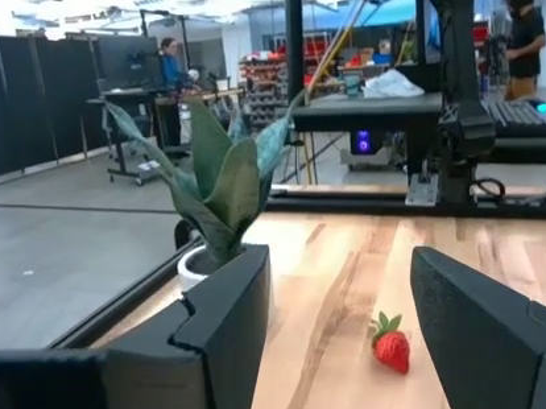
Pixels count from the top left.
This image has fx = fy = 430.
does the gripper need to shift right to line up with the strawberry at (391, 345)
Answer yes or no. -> Yes.
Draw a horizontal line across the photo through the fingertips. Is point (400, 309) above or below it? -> Below.
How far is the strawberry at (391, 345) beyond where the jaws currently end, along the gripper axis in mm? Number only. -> 220
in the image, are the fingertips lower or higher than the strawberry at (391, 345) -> Higher.
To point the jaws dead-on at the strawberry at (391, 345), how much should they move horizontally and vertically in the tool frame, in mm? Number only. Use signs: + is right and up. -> (68, -211)
